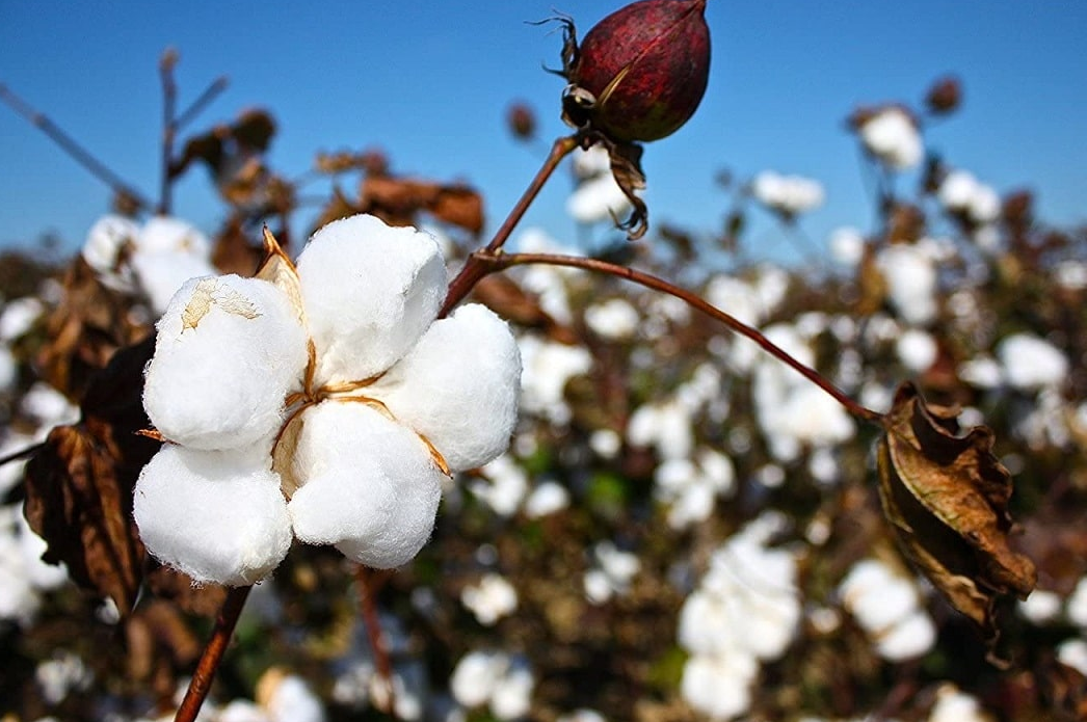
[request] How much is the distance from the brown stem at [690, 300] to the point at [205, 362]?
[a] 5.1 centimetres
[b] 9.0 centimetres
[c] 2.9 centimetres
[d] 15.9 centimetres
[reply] b
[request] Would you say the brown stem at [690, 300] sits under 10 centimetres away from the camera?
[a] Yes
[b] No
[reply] b
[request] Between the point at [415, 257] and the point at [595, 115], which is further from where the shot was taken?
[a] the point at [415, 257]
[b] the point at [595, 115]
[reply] b
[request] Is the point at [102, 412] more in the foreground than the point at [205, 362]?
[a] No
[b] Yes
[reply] a
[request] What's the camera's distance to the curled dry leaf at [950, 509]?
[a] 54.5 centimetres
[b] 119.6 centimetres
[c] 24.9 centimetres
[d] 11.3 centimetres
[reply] c
